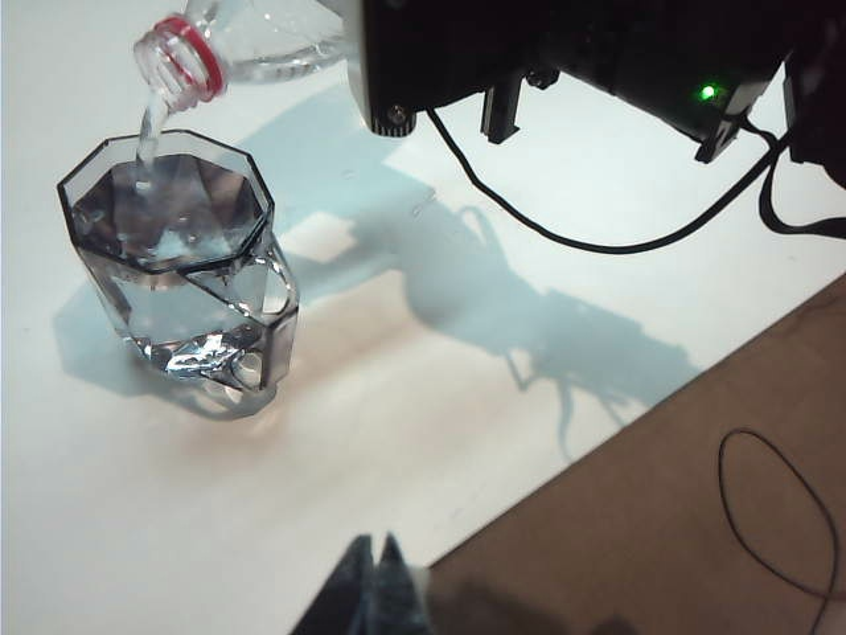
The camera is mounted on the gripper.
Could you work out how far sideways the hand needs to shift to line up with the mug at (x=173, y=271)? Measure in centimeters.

Left by 8.9 centimeters.

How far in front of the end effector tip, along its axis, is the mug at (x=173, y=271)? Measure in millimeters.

~139 millimeters.

